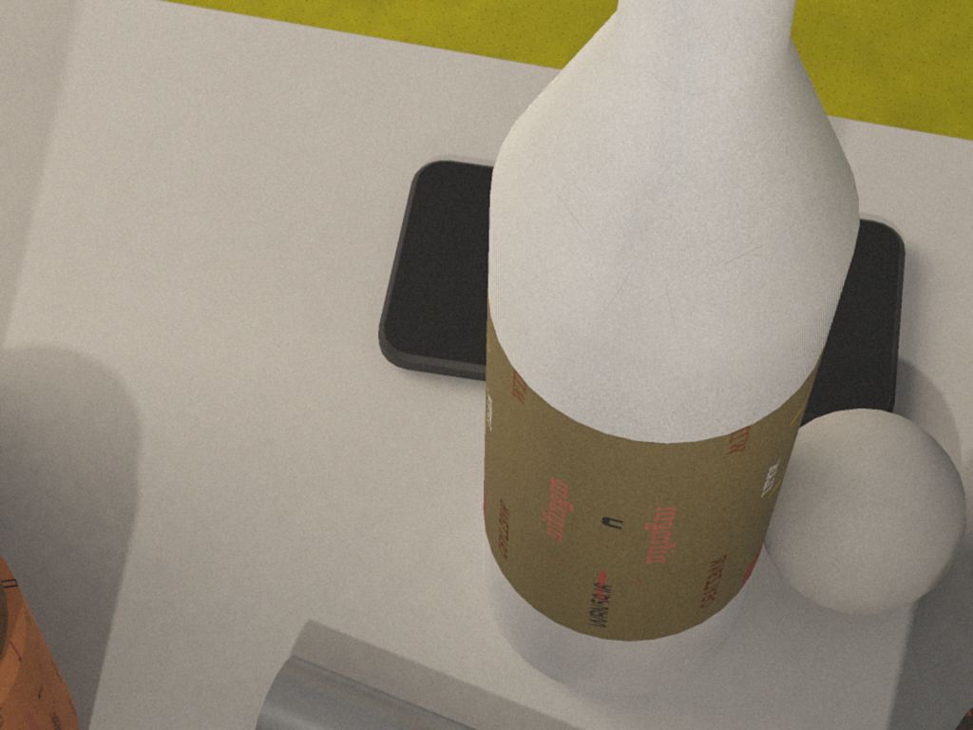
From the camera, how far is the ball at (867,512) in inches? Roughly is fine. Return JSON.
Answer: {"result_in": 20}
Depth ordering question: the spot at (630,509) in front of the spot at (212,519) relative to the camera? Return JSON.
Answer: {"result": true}
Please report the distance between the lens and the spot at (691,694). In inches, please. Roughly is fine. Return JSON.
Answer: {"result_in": 22}
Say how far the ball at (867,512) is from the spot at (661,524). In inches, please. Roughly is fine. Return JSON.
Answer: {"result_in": 3}
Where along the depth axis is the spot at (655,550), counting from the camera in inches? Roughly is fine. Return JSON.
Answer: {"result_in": 18}
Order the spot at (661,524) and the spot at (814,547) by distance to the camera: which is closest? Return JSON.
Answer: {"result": "spot at (661,524)"}
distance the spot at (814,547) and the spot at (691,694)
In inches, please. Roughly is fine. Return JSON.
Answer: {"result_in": 2}
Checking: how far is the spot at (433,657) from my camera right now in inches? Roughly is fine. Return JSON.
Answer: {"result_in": 22}
